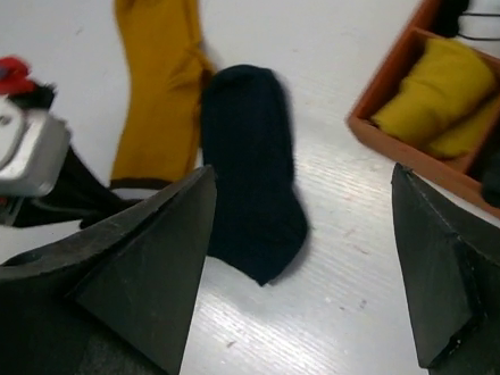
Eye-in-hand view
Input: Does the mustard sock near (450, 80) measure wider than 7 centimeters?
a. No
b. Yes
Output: a
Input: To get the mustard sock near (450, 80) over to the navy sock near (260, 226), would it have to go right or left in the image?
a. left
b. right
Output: a
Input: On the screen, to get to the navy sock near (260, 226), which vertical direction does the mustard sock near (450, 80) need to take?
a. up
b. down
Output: b
